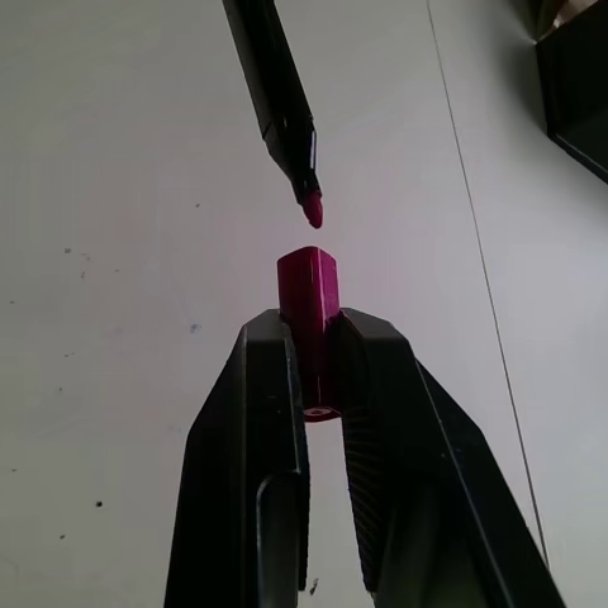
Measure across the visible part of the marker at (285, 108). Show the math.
Physical size ≈ 1.1 cm
Opposite edges: (257, 117), (308, 102)
Size in pixels = sqrt((308 - 257)^2 + (117 - 102)^2) = 53 px
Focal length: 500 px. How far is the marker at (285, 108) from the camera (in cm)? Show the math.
Depth = focal length * physical size / size in pixels = 500 * 1.1 / 53 = 10.4 cm
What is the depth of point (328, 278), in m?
0.100
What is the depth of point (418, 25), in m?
0.365
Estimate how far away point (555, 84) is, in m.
0.372
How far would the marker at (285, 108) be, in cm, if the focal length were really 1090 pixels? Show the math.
Depth = focal length * physical size / size in pixels = 1090 * 1.1 / 53 = 22.6 cm
